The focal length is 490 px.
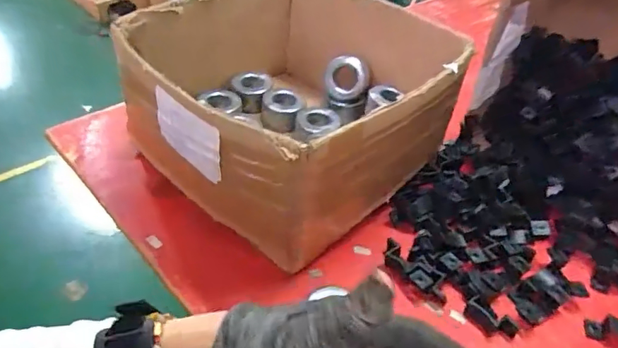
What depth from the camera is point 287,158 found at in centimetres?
41.3

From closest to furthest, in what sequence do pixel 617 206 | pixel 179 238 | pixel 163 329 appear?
pixel 163 329 < pixel 179 238 < pixel 617 206

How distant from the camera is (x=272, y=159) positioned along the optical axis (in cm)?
42.5

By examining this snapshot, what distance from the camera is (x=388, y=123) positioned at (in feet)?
1.532

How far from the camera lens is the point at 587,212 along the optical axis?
2.015 ft

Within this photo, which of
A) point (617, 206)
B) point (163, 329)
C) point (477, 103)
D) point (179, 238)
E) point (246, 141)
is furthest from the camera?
point (477, 103)

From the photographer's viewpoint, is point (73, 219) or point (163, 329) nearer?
point (163, 329)

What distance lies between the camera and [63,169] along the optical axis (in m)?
1.766

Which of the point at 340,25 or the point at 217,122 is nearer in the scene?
the point at 217,122

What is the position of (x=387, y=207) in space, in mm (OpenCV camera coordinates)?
(97, 41, 604)

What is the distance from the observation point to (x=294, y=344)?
0.253 metres

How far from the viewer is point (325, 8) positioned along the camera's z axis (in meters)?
0.728

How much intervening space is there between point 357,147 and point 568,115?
1.186 feet

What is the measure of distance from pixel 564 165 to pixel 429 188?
0.588ft

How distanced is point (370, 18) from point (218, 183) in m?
0.371

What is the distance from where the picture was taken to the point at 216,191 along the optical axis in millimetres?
499

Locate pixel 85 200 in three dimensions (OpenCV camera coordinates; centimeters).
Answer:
(-82.8, 10.0, 178.5)

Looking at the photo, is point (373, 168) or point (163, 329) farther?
point (373, 168)

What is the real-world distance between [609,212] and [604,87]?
162 mm

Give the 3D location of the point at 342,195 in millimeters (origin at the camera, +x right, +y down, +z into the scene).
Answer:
(33, 21, 475)

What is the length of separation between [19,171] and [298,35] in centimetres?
135.1

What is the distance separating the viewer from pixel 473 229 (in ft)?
1.883

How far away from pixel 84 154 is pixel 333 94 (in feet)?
1.176
